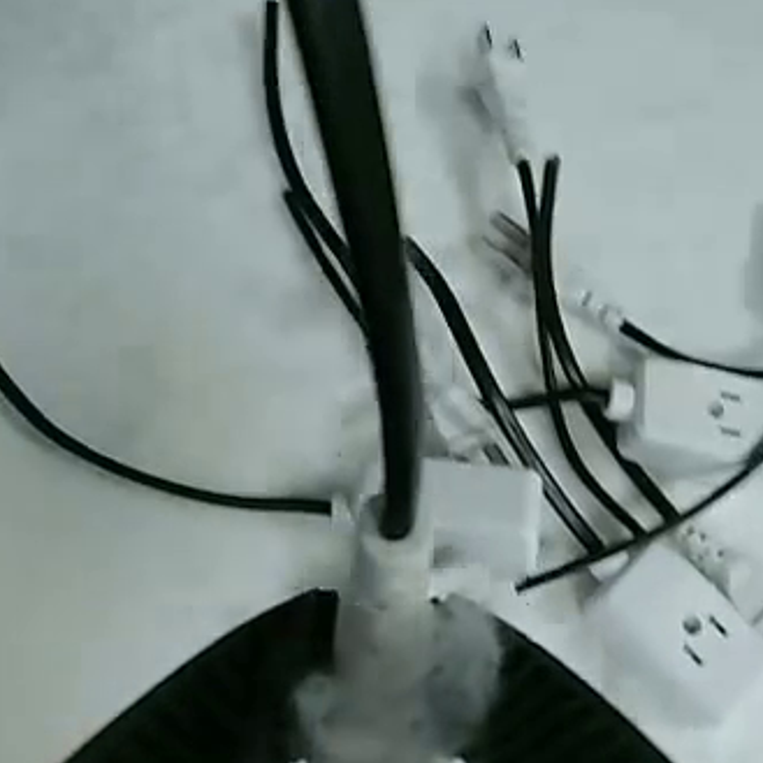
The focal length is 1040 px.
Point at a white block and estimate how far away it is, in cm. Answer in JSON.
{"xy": [467, 511], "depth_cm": 28.3}
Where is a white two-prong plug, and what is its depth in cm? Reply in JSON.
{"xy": [367, 713], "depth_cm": 12.0}
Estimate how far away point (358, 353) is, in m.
0.315
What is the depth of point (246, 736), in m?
0.109
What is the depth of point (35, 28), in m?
0.325
